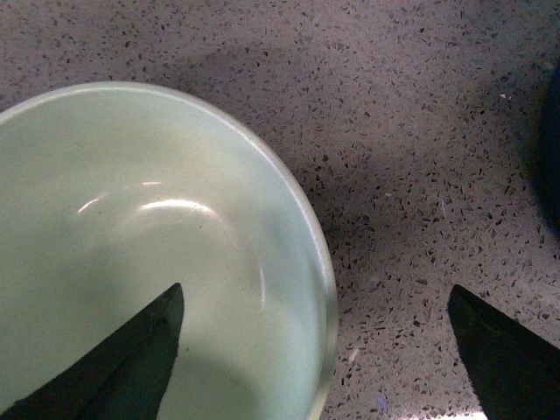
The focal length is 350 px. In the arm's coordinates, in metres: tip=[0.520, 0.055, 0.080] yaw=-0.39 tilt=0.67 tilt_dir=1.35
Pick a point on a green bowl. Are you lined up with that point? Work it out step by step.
Green bowl: at (136, 190)
Spot straight below the gripper: (307, 292)
Offset right in the image: about -0.067 m
Offset up in the image: about 0.035 m
Image right, in the arm's axes = (cos(yaw), sin(yaw)) = (cos(-0.39), sin(-0.39)) = (0.925, -0.380)
Image up, in the arm's axes = (-sin(yaw), cos(yaw)) = (0.380, 0.925)
Move = offset right * image right + offset up * image up = -0.067 * (0.925, -0.380) + 0.035 * (0.380, 0.925) = (-0.049, 0.058) m
New position = tip + move = (0.520, 0.055) + (-0.049, 0.058) = (0.471, 0.113) m
Length of the move = sqrt((-0.049)^2 + 0.058^2) = 0.076 m
Lined up (within 0.02 m)? 0.076 >= 0.02, so no
